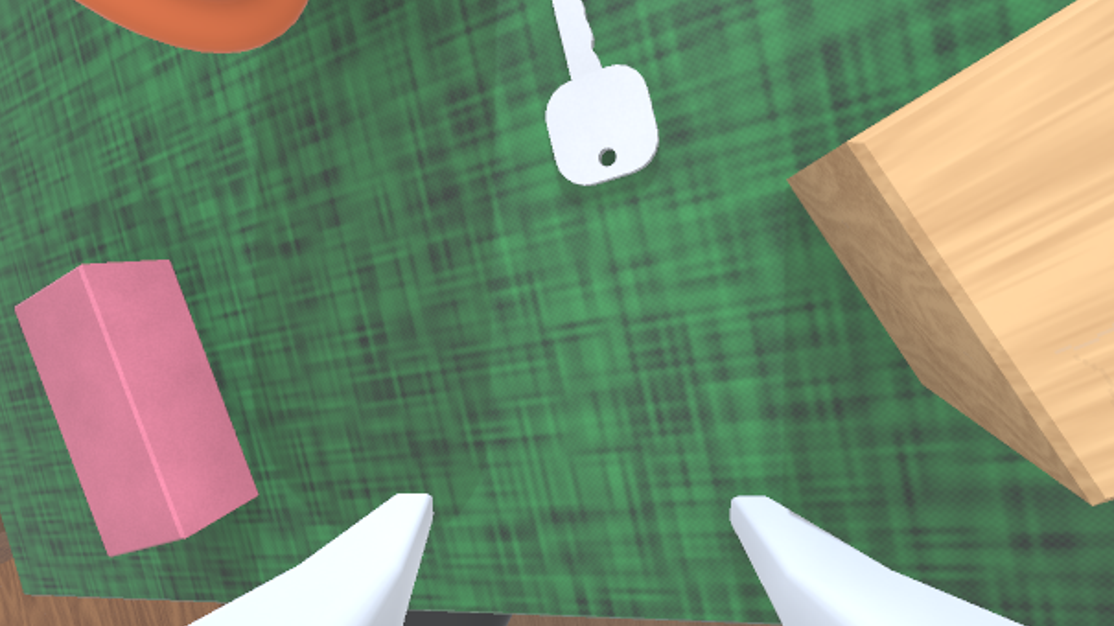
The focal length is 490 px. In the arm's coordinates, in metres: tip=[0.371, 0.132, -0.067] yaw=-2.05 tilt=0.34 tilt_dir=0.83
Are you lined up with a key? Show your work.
Key: at (595, 100)
Going straight down, the gripper lands at: (595, 476)
Gap right in the image ≈ -0.001 m
Gap up in the image ≈ 0.089 m
Image right, in the arm's axes = (cos(yaw), sin(yaw)) = (cos(-2.05), sin(-2.05)) = (-0.461, -0.887)
Image up, in the arm's axes = (-sin(yaw), cos(yaw)) = (0.887, -0.461)
Move = gap right * image right + gap up * image up = -0.001 * (-0.461, -0.887) + 0.089 * (0.887, -0.461) = (0.079, -0.040) m
New position = tip + move = (0.371, 0.132) + (0.079, -0.040) = (0.450, 0.092) m
Length of the move = sqrt(0.079^2 + (-0.040)^2) = 0.089 m
Lined up (within 0.02 m)? 0.089 >= 0.02, so no
